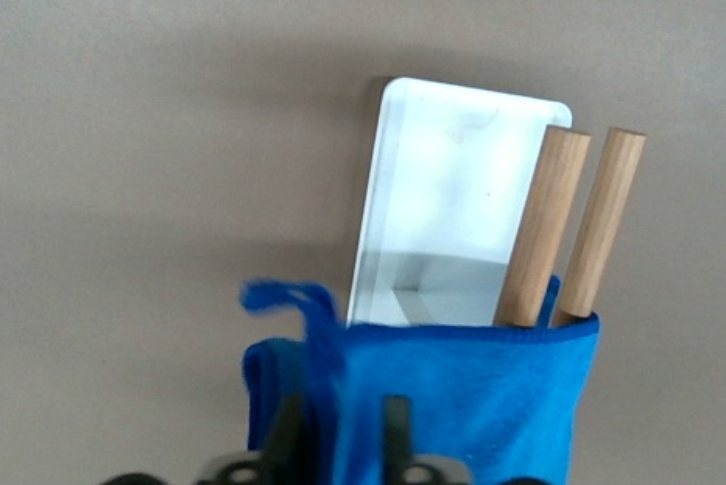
[INFO] Tool tip up/down in camera frame to the towel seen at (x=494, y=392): Up.
[INFO] end effector approach distance the towel: 1.9 cm.
[INFO] left/right shift for the towel: Right: 4.4 cm.
